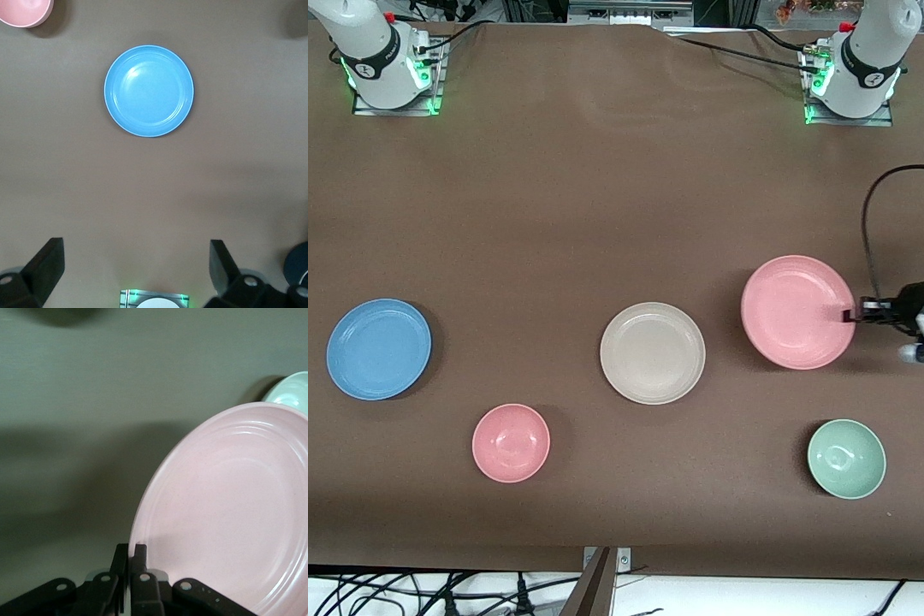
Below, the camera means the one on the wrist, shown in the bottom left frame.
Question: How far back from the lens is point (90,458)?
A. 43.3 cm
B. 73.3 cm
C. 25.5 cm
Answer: C

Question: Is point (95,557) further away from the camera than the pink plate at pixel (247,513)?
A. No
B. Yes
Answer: B

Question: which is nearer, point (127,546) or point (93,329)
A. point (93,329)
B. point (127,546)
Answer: B

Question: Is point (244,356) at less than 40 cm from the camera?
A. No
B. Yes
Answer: B

